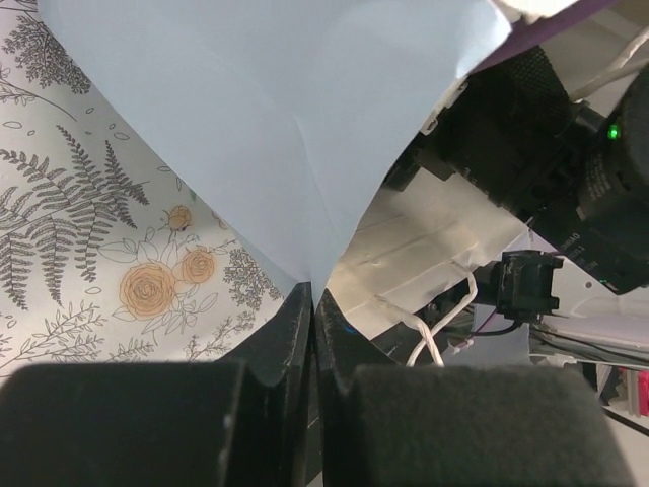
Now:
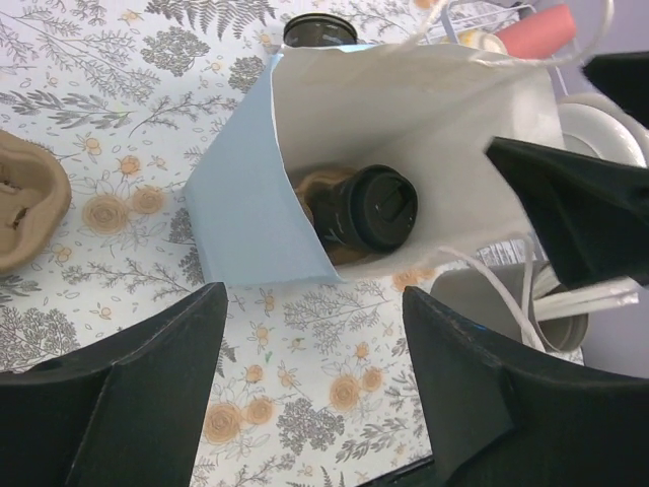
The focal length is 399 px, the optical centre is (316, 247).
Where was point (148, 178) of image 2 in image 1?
out of view
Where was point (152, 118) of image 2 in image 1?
out of view
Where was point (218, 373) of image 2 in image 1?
[126, 223]
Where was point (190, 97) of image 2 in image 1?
out of view
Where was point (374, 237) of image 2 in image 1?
moved
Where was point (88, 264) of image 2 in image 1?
out of view
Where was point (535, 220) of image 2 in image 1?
moved
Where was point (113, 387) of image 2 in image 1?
on the gripper
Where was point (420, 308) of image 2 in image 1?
on the gripper
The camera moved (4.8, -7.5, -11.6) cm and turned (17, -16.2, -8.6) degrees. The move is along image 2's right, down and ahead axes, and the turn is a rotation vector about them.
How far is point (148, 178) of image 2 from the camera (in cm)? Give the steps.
Match in image 1: out of view, so can't triangulate
Depth by eye: about 40.6 cm
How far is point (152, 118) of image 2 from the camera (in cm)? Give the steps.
Match in image 1: out of view, so can't triangulate
Depth by eye: about 41.6 cm
